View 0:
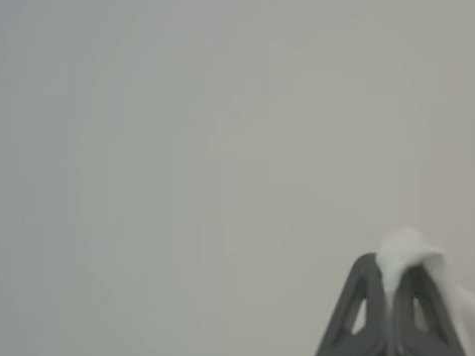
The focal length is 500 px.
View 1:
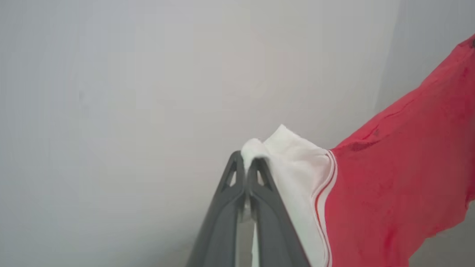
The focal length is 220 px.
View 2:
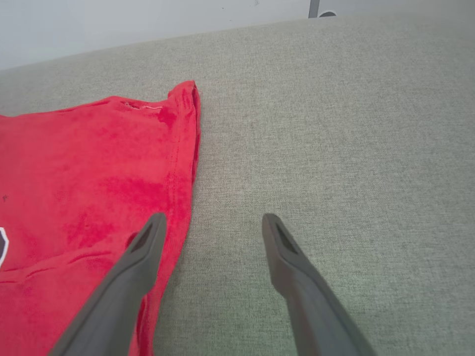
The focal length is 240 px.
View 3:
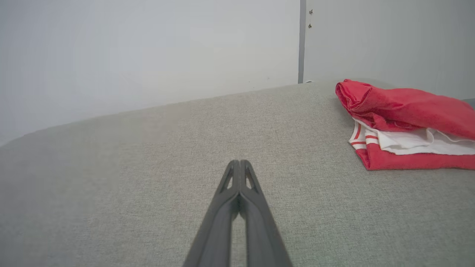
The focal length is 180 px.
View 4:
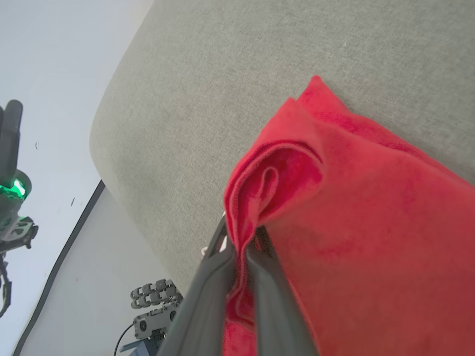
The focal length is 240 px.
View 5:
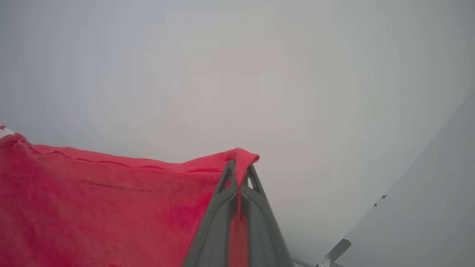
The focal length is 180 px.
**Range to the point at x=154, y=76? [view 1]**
411 mm.

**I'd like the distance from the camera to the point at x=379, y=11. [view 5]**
266 mm.

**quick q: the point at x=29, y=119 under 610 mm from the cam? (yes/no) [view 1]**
Yes.

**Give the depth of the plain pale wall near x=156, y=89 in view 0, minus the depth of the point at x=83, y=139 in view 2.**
72 mm.

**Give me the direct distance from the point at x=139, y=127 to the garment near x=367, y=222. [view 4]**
311 mm.

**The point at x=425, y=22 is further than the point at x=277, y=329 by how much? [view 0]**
34 mm.

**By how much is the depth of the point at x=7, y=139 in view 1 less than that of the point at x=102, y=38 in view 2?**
87 mm.

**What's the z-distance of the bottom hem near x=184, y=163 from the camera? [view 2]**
179 mm.

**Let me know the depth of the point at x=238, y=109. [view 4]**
247 mm.

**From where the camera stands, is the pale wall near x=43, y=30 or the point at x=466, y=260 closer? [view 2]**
The point at x=466, y=260.

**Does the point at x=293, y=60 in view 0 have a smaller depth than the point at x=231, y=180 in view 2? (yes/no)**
No.

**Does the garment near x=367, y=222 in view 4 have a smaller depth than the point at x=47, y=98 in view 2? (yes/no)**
Yes.

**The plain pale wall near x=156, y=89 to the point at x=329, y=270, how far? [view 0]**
129 mm.

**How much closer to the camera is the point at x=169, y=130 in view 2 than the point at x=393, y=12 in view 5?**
59 mm.

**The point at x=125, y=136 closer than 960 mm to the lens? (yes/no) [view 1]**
Yes.

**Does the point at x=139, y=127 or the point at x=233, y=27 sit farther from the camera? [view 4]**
The point at x=139, y=127.

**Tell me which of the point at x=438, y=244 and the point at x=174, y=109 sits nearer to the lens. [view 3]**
The point at x=438, y=244.

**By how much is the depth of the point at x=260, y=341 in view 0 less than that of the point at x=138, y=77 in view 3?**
403 mm.

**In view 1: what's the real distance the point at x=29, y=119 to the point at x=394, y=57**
871 mm.

